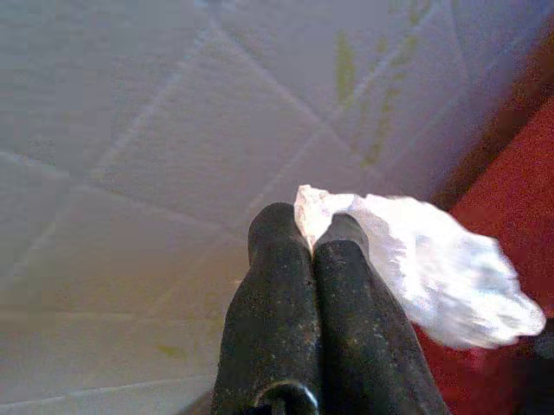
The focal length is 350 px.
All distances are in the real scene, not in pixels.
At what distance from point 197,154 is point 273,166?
56 mm

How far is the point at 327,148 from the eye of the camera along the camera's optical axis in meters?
0.248

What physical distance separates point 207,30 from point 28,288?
0.176 m

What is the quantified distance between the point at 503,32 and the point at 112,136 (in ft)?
0.933

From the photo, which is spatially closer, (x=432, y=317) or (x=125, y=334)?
(x=432, y=317)

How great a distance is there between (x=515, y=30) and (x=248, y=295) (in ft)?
1.042

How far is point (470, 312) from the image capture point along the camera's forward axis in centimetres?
10.6

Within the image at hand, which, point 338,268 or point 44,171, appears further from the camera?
point 44,171

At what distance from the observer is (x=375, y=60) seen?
0.214 m

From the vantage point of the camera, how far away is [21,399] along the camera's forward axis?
27.4 cm

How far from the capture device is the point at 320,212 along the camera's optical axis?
0.269ft

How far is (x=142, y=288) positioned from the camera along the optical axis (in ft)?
0.827

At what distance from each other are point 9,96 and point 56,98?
0.015 metres

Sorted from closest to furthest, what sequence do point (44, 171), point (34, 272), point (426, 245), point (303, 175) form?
point (426, 245)
point (44, 171)
point (34, 272)
point (303, 175)

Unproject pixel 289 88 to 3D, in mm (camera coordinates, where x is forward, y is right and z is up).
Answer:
(195, 6, 67)

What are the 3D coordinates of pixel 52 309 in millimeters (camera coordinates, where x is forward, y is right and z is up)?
(221, -146, -66)

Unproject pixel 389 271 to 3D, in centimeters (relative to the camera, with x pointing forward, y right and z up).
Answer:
(10.3, 3.3, -1.9)

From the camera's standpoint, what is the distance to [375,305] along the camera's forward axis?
0.060 metres

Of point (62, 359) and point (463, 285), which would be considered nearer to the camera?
point (463, 285)

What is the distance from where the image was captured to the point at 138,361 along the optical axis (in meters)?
0.326

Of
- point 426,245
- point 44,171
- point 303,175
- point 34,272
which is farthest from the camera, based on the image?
point 303,175

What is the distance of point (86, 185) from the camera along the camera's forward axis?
17.4 centimetres
